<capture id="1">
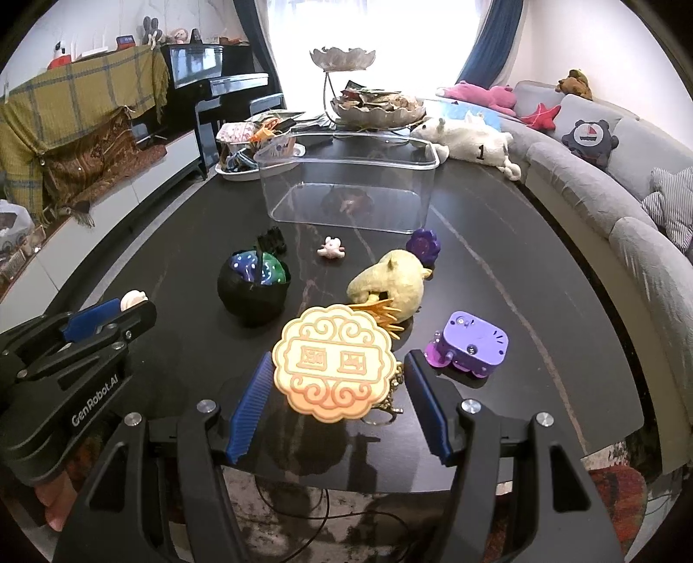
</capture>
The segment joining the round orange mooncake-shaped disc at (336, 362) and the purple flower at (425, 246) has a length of 195 mm.
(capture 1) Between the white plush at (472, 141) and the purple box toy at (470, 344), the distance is 567 mm.
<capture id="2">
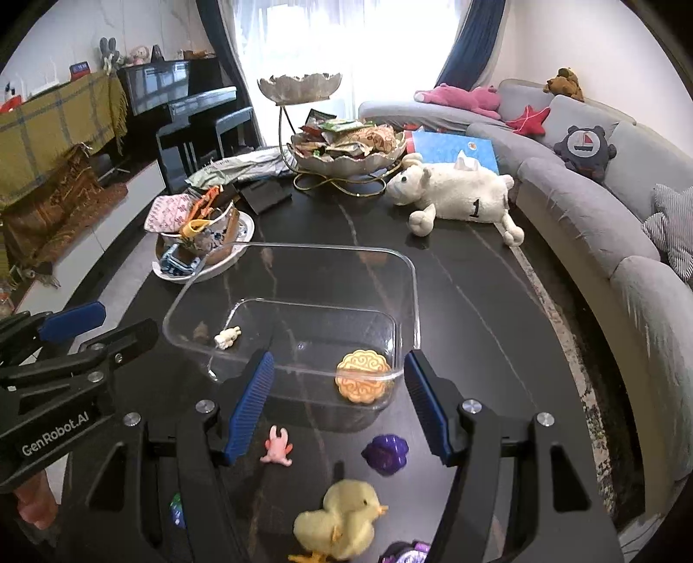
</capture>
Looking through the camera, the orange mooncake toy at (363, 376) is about 178 mm away.
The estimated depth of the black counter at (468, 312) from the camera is 330 mm.
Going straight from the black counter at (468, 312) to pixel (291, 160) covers 632 mm.
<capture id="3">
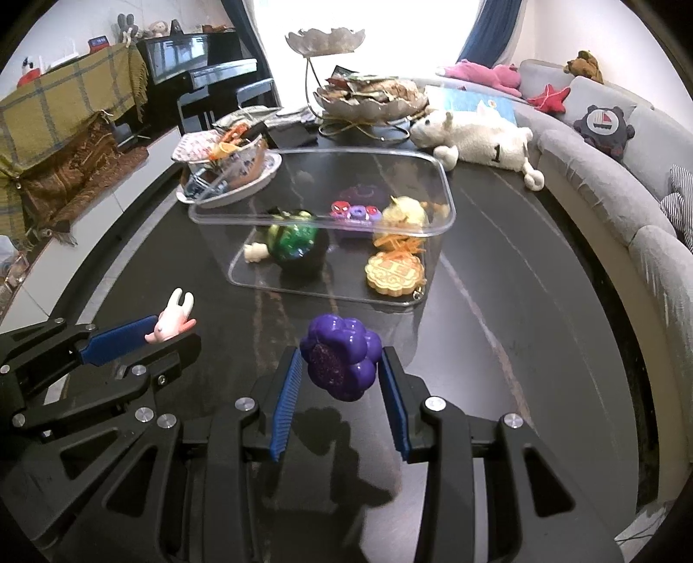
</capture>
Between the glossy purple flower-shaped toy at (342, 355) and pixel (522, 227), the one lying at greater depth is pixel (522, 227).
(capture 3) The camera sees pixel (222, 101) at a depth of 1598 mm.
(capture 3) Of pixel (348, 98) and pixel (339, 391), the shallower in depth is pixel (339, 391).
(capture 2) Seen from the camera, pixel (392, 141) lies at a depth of 519 mm.
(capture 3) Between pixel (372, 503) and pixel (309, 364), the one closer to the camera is pixel (309, 364).
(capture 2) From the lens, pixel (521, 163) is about 934 mm away.
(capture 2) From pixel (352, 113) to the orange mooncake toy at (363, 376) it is 2703 mm.
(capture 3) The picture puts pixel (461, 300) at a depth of 245 mm.
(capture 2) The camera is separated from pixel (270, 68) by 1892 mm.
